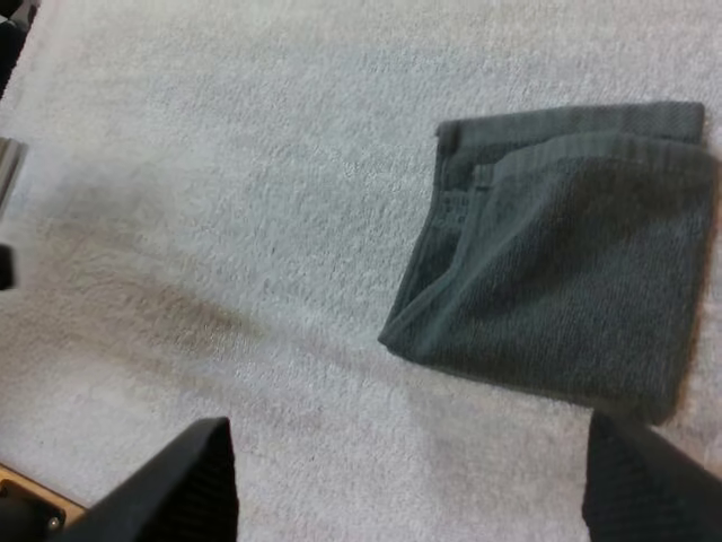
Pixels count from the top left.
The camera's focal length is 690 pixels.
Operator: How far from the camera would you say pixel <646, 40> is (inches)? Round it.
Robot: 15 inches
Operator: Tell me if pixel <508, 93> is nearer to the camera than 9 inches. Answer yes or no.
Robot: no
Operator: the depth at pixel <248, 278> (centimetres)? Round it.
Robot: 47 centimetres
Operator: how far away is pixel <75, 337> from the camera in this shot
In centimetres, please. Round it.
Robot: 53 centimetres
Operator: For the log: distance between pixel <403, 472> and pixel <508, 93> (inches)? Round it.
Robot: 9 inches
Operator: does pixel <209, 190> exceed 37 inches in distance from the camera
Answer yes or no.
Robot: no
